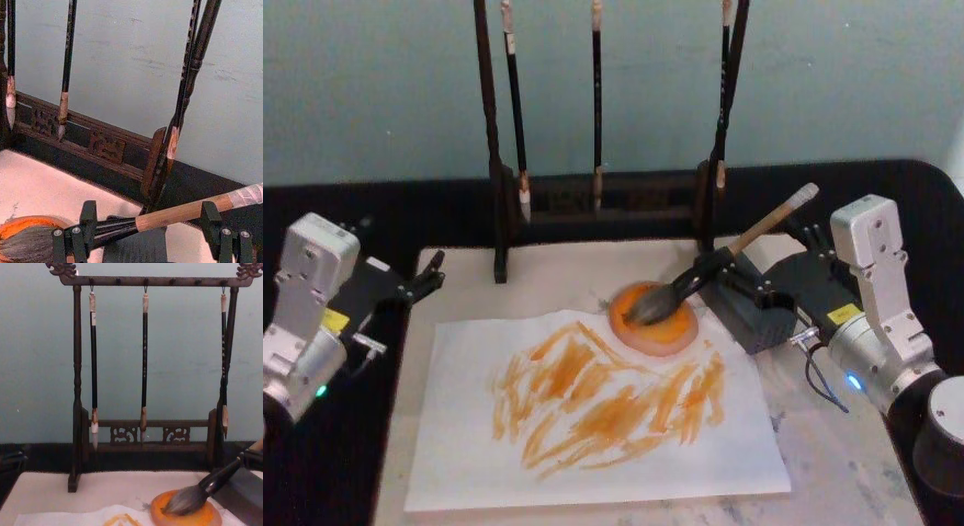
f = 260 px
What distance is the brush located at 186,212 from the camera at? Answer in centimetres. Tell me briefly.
Maybe 21.6 cm.

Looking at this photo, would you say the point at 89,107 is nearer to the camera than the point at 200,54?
no

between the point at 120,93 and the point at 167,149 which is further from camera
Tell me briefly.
The point at 120,93 is the farther one.

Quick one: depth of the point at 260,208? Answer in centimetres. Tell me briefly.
Depth: 39.3 cm.

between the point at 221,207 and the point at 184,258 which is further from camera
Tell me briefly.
the point at 184,258

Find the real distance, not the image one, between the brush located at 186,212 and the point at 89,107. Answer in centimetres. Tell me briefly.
approx 34.7 cm

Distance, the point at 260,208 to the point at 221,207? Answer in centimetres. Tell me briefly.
roughly 23.0 cm

